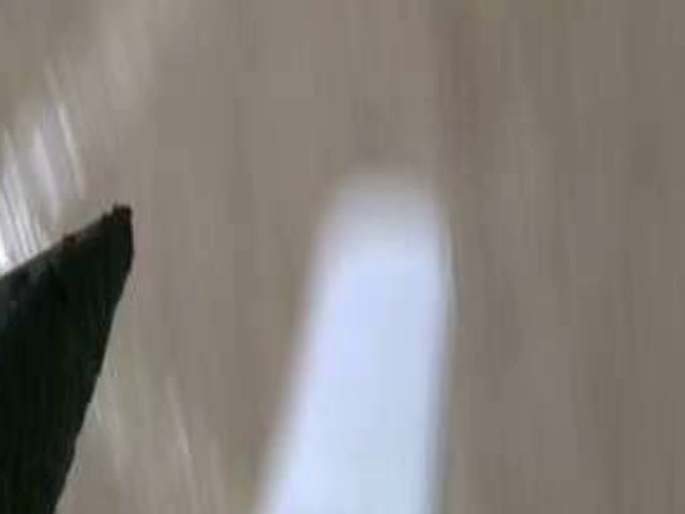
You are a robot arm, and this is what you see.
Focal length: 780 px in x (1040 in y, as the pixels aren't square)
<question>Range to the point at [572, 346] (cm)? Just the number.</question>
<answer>39.3</answer>
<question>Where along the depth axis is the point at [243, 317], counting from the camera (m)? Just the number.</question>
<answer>0.455</answer>
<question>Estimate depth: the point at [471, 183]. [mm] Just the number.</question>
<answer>431</answer>
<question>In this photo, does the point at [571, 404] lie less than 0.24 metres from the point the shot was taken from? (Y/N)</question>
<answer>N.</answer>
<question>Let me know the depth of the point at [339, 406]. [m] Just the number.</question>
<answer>0.412</answer>
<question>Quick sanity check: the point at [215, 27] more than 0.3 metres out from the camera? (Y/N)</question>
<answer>Y.</answer>
